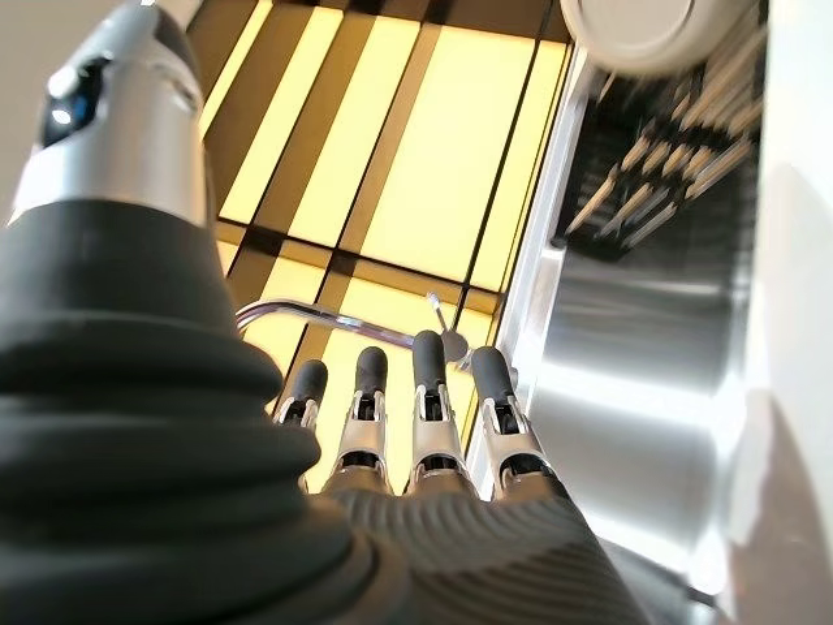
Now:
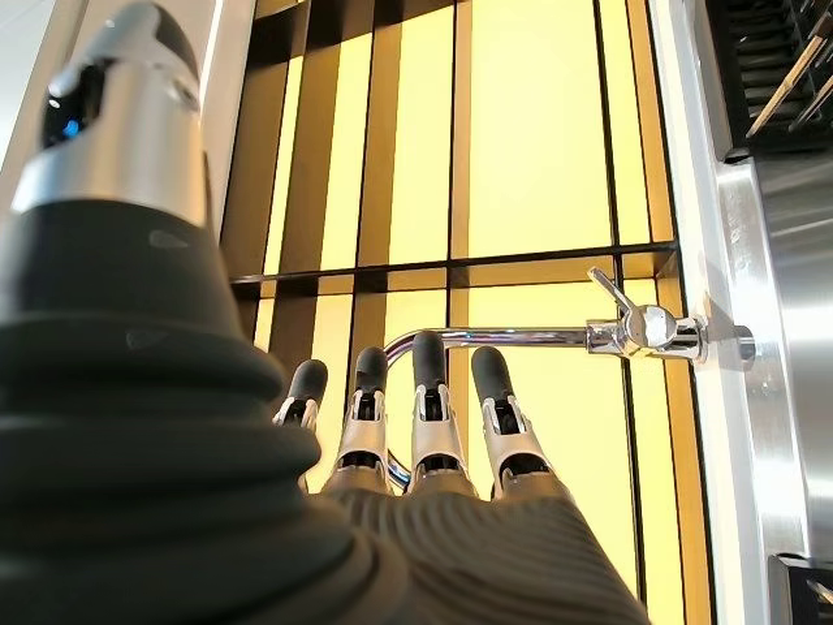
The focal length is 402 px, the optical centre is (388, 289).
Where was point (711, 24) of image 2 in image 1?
[576, 137]
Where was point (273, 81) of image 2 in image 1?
[233, 16]
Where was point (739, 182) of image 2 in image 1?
[552, 262]
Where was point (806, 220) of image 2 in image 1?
[581, 305]
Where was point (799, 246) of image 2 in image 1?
[571, 322]
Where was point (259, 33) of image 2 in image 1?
out of view
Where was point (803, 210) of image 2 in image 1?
[582, 297]
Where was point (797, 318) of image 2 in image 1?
[551, 371]
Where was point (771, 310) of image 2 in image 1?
[537, 361]
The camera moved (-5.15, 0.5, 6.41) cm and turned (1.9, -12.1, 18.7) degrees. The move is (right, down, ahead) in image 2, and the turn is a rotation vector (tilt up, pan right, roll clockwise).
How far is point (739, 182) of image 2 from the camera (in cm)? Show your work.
Match in image 1: (552, 262)
Lens distortion: too large to triangulate
Depth by eye ≈ 40.3 cm
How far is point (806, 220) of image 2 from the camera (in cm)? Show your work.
Match in image 1: (581, 305)
Lens distortion: too large to triangulate
Depth by eye ≈ 37.5 cm
